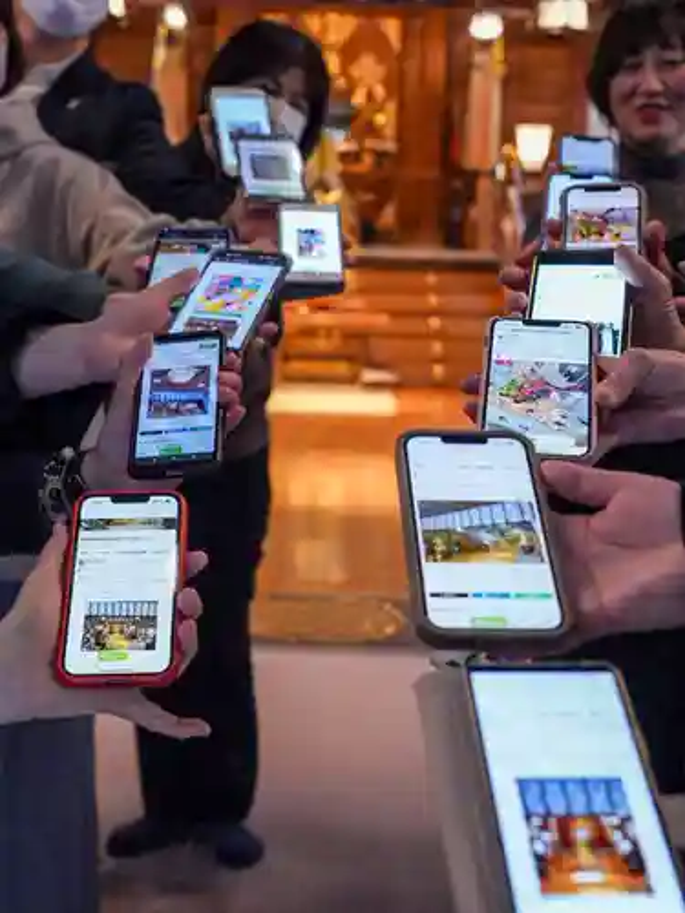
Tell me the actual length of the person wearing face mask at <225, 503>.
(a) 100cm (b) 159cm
b
